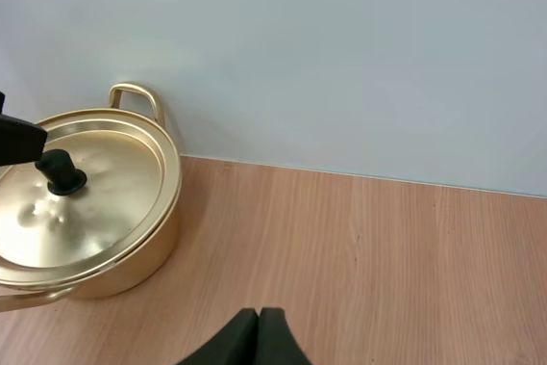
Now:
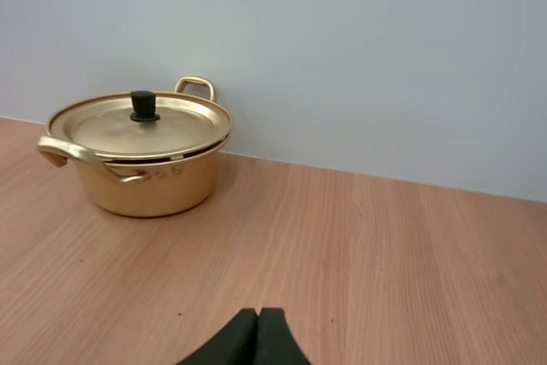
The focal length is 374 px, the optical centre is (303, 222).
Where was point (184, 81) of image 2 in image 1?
[116, 89]
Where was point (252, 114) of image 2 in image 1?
[215, 116]
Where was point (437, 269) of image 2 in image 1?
[441, 350]
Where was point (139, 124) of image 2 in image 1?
[65, 198]
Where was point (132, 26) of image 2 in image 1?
[21, 18]
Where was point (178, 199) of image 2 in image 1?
[132, 276]
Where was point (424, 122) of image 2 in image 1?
[446, 123]
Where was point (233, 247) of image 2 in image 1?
[201, 334]
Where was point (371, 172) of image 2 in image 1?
[376, 173]
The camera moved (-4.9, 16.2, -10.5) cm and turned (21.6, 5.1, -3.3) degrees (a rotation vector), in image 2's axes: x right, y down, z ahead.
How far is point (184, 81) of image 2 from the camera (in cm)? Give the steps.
Same point in image 1: (116, 89)
Lens distortion: small
Without the rotation = (116, 89) rotated by (-21.6, -5.1, 3.3) degrees = (90, 221)
Shift in y = 221 - 81 = 140 px
Pixels from centre = 221 - 222 = -1 px
Depth = (focal length · move down - pixels from centre · move ahead) / shift = (374 · 16.2 - (-1) · (-10.5)) / 140 = (6058.8 - 10.5) / 140 = 6048.3 / 140 = 43.2 cm
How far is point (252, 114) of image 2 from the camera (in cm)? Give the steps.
Same point in image 1: (215, 116)
Lens distortion: small
Without the rotation = (215, 116) rotated by (-21.6, -5.1, 3.3) degrees = (185, 253)
Shift in y = 253 - 114 = 139 px
Pixels from centre = 253 - 222 = 31 px
Depth = (focal length · move down - pixels from centre · move ahead) / shift = (374 · 16.2 - 31 · (-10.5)) / 139 = (6058.8 - (-325.5)) / 139 = 6384.3 / 139 = 45.9 cm
